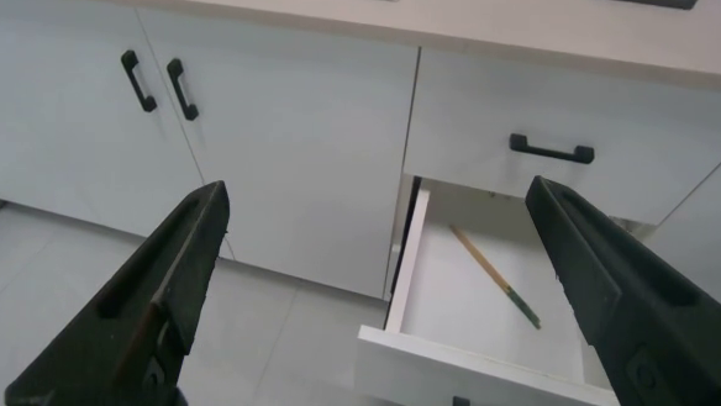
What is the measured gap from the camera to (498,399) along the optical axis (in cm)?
50.5

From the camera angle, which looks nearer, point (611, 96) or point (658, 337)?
point (658, 337)

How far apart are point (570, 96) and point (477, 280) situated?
0.367 meters

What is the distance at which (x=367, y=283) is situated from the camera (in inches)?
37.25

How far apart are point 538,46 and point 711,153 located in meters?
0.259

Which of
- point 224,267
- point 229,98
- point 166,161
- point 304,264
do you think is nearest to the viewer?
point 229,98

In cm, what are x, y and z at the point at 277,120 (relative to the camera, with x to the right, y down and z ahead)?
(-13.3, -13.0, 63.4)

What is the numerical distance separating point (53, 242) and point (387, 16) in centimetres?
124.1

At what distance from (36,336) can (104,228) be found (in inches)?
13.52

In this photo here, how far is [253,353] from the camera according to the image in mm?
1017

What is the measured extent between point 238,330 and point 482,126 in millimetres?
824

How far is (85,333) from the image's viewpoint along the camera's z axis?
0.072 metres

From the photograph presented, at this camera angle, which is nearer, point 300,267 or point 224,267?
point 300,267

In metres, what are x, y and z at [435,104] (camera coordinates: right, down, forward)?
(0.098, -0.132, 0.543)

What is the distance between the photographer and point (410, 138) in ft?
1.966

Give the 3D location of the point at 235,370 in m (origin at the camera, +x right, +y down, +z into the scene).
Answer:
(-0.315, 0.419, 0.987)

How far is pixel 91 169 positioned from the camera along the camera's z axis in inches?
34.72

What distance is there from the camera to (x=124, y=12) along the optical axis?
1.814 ft

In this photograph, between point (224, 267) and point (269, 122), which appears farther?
point (224, 267)

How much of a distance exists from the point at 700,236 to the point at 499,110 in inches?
14.52

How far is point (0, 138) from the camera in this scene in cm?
88.7

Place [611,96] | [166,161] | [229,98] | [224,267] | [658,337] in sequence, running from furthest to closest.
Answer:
[224,267] > [166,161] > [229,98] > [611,96] > [658,337]

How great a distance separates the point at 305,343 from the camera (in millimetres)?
1038
